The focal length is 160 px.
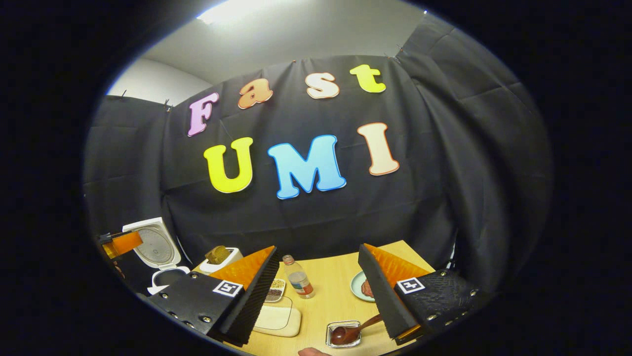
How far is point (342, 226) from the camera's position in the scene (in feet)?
2.573

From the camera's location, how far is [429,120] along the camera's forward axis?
735mm

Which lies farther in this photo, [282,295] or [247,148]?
[247,148]

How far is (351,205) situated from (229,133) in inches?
32.69

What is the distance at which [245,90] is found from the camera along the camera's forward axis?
2.668 ft

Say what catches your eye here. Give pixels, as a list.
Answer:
- holder [331,339]

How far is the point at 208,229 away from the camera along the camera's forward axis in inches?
30.96

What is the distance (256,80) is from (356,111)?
0.704 m

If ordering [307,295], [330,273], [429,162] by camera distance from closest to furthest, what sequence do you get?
1. [307,295]
2. [330,273]
3. [429,162]

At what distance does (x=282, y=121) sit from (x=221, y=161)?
433 mm

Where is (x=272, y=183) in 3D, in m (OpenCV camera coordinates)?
(-0.233, 0.016, 0.804)

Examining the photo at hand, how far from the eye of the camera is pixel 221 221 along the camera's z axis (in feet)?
2.610

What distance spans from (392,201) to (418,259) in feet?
1.226

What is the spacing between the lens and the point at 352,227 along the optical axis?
2.559 ft

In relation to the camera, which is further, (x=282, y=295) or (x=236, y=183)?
(x=236, y=183)

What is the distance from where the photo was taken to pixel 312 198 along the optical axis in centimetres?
79.5

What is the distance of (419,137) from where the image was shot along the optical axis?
0.752 m

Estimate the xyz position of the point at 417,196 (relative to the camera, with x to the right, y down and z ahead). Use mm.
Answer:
(541, 96, 743)
